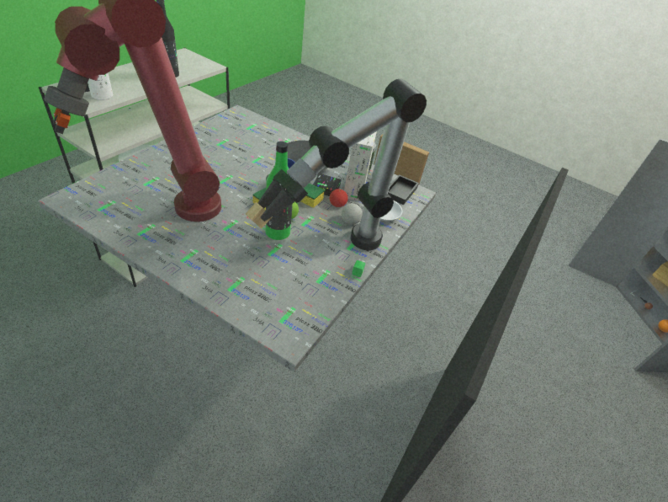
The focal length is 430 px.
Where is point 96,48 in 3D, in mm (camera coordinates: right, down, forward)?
(-501, -427, 915)

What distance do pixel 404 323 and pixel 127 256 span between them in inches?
58.61

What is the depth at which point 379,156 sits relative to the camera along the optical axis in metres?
1.13

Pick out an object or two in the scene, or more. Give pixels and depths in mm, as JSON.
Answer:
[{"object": "block", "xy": [257, 215], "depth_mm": 1041}, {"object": "box", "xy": [358, 166], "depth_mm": 1389}, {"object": "tray", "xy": [402, 189], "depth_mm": 1561}, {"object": "ball", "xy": [352, 214], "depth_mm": 1340}]

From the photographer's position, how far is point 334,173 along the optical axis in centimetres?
158.1

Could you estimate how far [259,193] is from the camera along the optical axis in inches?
54.67

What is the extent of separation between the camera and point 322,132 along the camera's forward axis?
3.442 ft

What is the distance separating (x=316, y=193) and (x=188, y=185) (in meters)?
0.41

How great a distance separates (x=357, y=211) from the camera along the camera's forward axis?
134.4cm

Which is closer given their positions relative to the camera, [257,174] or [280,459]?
[257,174]

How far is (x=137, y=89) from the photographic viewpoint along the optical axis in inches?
69.42

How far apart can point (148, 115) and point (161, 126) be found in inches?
40.19

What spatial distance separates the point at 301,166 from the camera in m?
1.04

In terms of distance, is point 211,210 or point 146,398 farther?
point 146,398

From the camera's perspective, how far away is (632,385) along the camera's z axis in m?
2.18

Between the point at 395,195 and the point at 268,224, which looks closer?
the point at 268,224

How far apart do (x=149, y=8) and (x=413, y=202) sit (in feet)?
3.17

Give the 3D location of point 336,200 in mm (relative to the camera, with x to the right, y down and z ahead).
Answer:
(10, -163, 1405)
